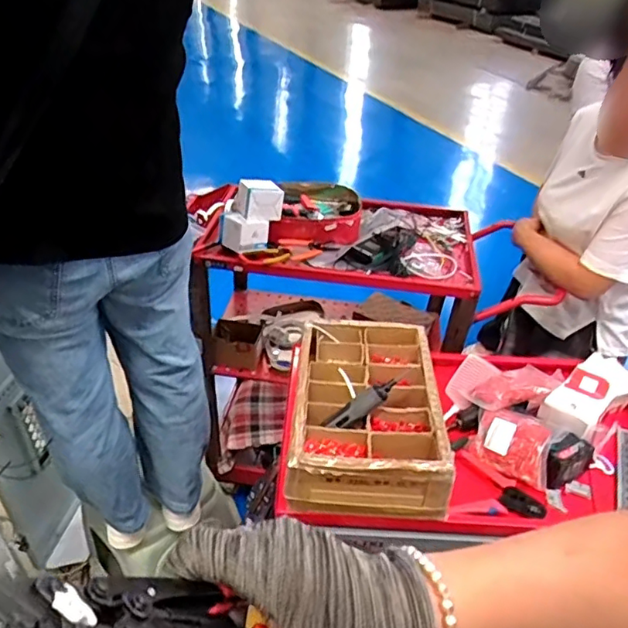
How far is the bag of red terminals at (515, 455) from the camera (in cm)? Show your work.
Opposite edges: (469, 444), (547, 478)
Physical size ≈ 15.7 cm
Size in the image = √((547 - 469)² + (478 - 444)²) = 85 px
Focal length ≈ 550 px
Distance from the camera = focal length · physical size / size in the image = 550 · 15.7 / 85 = 101.6 cm
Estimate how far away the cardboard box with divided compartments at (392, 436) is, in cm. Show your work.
Opposite edges: (368, 321), (368, 514)
Physical size ≈ 35.3 cm
Size in the image = 514 - 321 = 193 px
Distance from the camera = focal length · physical size / size in the image = 550 · 35.3 / 193 = 100.6 cm
